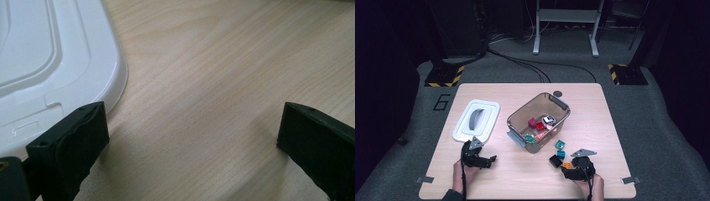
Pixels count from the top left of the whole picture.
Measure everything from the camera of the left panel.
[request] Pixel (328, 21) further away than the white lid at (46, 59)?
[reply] Yes.
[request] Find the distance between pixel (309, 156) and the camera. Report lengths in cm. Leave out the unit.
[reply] 7.0
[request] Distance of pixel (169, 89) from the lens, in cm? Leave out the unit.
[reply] 11.3
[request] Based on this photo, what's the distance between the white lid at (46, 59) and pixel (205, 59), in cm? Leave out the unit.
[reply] 10.0
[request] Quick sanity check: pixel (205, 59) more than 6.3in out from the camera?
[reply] No.
